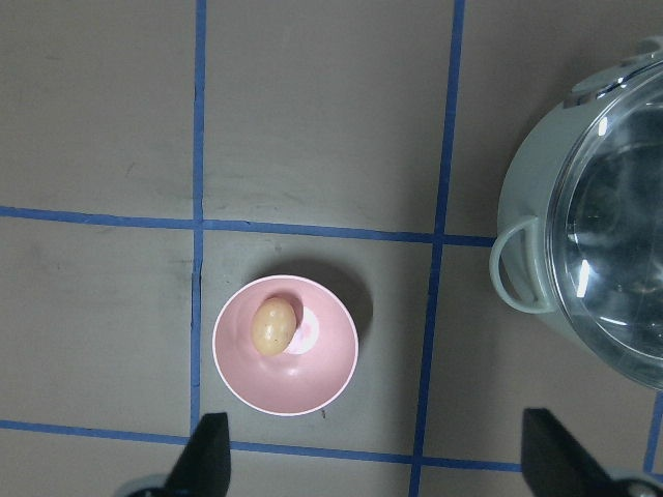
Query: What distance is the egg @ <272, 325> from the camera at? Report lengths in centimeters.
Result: 45.3 cm.
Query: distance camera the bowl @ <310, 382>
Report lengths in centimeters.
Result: 47.1 cm.
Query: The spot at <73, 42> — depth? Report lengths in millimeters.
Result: 462 mm.
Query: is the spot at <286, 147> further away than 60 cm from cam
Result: No.
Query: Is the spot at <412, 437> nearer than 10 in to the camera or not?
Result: No.
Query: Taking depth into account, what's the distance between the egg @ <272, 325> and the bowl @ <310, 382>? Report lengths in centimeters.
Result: 7.0 cm.
